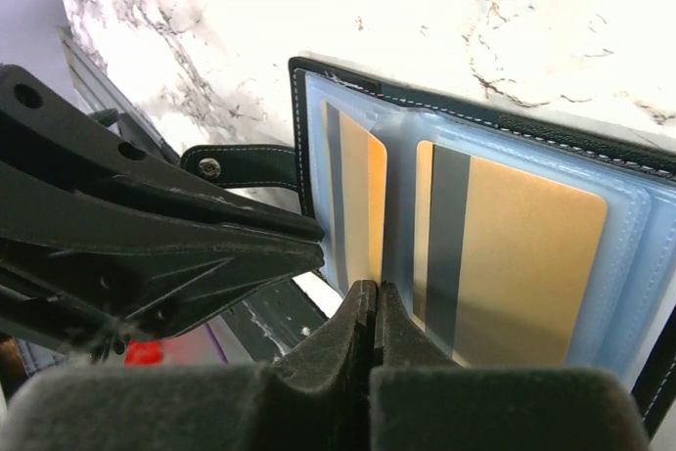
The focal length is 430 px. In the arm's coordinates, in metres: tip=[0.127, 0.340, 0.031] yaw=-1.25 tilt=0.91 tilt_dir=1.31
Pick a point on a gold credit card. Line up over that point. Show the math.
Gold credit card: pixel (508, 225)
Going straight down, the gripper lands at: (416, 273)
Error right in the image ≈ 0.045 m
Error up in the image ≈ 0.037 m
Image right, in the arm's axes = (cos(yaw), sin(yaw)) = (cos(-1.25), sin(-1.25)) = (0.315, -0.949)
Image up, in the arm's axes = (-sin(yaw), cos(yaw)) = (0.949, 0.315)
Move = error right × image right + error up × image up = 0.045 × (0.315, -0.949) + 0.037 × (0.949, 0.315) = (0.049, -0.031) m
Goal = tip + move = (0.127, 0.340) + (0.049, -0.031) = (0.176, 0.309) m
Distance to move = √(0.049² + (-0.031)²) = 0.058 m
Lined up already (within 0.02 m)? 0.058 ≥ 0.02, so no
